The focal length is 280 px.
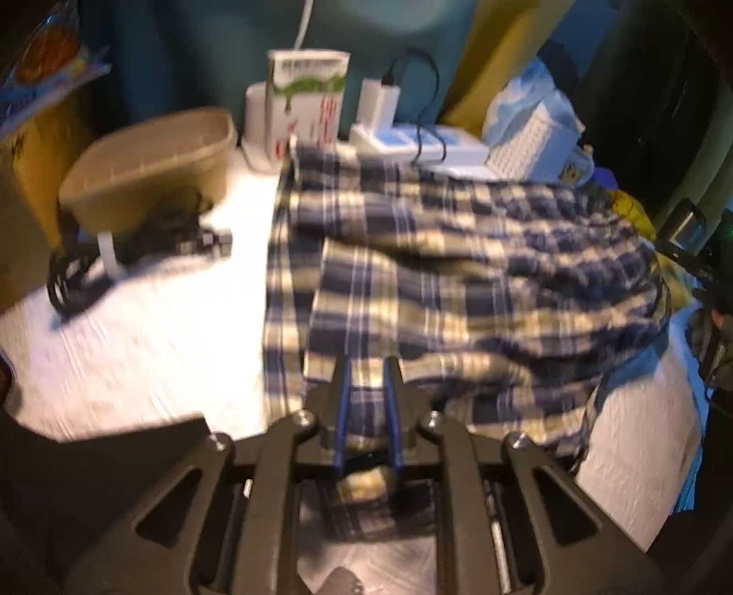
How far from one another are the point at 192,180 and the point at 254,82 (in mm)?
143

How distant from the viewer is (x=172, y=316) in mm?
142

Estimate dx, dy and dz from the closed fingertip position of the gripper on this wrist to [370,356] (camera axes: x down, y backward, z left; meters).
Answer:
(-0.004, -0.009, -0.003)

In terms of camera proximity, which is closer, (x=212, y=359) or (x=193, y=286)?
(x=212, y=359)

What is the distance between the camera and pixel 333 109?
20.6cm

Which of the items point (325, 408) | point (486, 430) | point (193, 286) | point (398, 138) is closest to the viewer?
point (325, 408)

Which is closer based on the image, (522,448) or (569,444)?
(522,448)

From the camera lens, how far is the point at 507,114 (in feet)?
0.853

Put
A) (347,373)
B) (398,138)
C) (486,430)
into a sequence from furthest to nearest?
(398,138), (486,430), (347,373)

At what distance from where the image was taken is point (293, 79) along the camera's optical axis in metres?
0.169

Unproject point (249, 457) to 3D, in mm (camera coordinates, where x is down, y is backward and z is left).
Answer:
(46, -65, 33)

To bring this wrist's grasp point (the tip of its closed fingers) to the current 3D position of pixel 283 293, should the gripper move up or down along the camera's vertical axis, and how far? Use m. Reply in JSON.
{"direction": "up", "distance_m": 0.037}

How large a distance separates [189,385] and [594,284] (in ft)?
1.021

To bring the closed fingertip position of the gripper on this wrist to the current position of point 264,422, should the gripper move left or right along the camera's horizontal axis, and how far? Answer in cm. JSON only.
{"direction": "left", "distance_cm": 5.0}

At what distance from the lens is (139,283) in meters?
0.146

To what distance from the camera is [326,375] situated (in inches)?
5.26

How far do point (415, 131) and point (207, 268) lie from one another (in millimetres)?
280

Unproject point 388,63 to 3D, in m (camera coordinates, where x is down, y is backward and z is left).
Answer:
(-0.244, -0.218, -0.025)

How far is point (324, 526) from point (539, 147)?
0.404 m

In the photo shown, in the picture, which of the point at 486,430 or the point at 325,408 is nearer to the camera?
the point at 325,408

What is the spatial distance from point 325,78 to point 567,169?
36.4cm

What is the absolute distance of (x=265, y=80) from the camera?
0.683ft

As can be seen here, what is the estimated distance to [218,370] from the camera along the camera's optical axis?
132mm

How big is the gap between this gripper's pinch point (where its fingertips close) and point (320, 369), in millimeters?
22

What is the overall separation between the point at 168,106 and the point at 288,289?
263 millimetres

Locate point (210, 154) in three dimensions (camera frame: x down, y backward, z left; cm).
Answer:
(-10.1, -15.8, 10.9)

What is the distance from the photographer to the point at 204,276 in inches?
6.36
